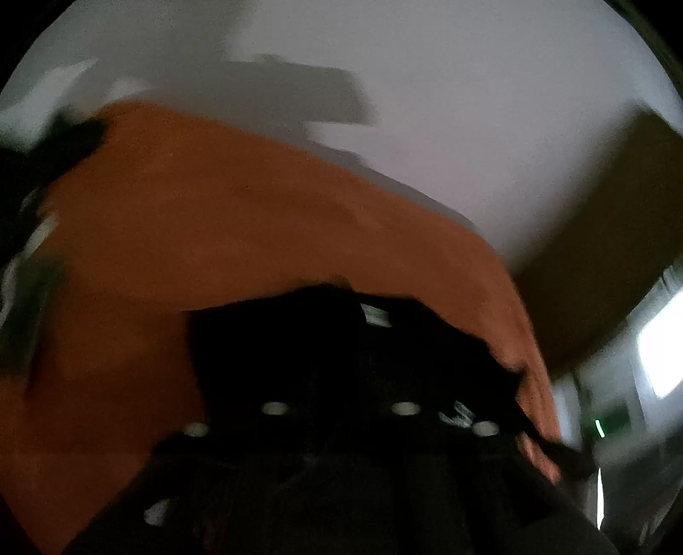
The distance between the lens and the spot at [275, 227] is 29.7 cm.
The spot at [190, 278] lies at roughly 20.7 cm from the camera.
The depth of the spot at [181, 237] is 22.6 cm.
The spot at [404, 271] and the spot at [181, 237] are 28.5 cm apart.
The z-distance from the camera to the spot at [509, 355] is 36.2 cm.
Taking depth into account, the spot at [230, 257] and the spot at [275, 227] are 7.6 cm apart.
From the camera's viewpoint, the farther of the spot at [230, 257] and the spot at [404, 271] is the spot at [404, 271].
